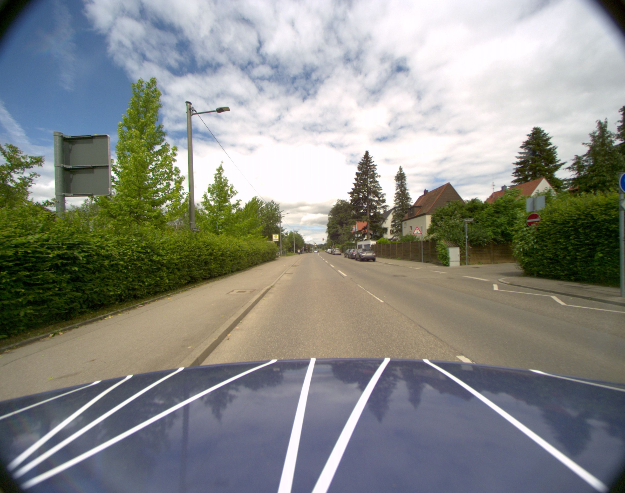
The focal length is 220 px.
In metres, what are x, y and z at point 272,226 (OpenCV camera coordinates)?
(-8.36, -4.54, 44.02)

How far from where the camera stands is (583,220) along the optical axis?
7743mm

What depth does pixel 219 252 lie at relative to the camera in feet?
37.8

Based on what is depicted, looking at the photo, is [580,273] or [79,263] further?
[580,273]

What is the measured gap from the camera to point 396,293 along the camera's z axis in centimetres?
808

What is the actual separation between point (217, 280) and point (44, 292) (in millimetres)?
7238

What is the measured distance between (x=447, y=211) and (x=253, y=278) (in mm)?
16098

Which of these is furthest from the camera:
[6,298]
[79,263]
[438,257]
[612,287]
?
[438,257]

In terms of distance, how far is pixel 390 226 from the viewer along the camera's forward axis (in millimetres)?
58444

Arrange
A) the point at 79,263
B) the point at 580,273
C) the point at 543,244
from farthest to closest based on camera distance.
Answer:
the point at 543,244 → the point at 580,273 → the point at 79,263

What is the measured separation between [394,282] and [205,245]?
30.0ft

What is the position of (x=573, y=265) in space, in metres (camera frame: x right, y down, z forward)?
(9.56, 0.60, 8.07)

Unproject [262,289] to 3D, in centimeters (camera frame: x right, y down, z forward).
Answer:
(-202, 163, 875)

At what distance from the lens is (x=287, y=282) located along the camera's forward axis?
35.3 feet

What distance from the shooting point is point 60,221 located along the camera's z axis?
458 centimetres

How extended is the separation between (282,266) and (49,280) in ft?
53.7

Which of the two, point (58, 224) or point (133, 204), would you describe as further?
point (133, 204)

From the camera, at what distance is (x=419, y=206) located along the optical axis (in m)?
41.0

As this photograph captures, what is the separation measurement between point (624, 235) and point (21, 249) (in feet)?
48.5

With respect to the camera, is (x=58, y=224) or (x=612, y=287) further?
(x=612, y=287)

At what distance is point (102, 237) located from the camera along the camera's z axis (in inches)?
218

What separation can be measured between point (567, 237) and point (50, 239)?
49.4 ft

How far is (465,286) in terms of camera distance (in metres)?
9.38
